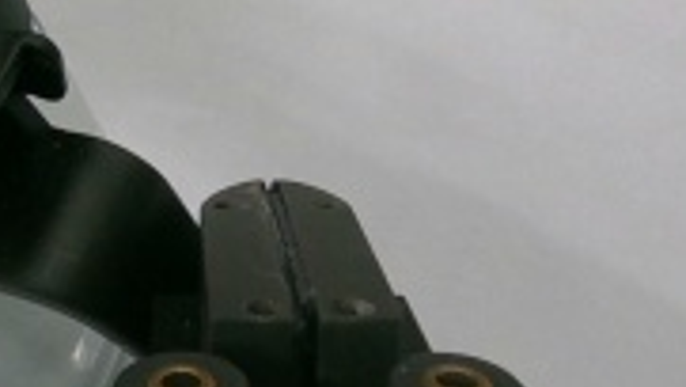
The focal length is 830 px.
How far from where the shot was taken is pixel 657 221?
15.8 cm

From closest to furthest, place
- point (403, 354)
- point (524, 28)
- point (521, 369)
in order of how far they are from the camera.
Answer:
point (403, 354)
point (521, 369)
point (524, 28)

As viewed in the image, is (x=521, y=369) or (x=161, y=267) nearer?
(x=161, y=267)

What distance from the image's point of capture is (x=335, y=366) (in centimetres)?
7.7

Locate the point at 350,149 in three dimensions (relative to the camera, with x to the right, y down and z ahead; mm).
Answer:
(1, -9, 173)

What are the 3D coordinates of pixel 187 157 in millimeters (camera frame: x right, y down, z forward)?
(-34, -8, 176)

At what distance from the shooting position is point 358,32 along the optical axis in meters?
0.188

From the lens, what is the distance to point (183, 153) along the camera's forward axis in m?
0.176

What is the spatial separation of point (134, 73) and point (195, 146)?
0.027 meters

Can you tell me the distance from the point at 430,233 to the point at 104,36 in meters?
0.095

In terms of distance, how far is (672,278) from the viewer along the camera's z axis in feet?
0.500

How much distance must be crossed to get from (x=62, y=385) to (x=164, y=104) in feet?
0.220

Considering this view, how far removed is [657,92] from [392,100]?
0.165ft

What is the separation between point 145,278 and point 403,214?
8.5cm

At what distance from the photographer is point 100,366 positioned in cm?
15.1

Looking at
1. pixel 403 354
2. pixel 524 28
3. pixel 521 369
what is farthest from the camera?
pixel 524 28

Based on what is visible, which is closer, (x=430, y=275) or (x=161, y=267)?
(x=161, y=267)

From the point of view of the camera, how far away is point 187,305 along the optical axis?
0.090 m

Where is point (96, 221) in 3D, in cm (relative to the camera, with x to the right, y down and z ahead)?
(-2.4, 0.3, 7.8)

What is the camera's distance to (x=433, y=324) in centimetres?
15.2

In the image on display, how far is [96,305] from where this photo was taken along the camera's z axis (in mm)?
78

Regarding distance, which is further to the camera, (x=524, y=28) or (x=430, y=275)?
(x=524, y=28)
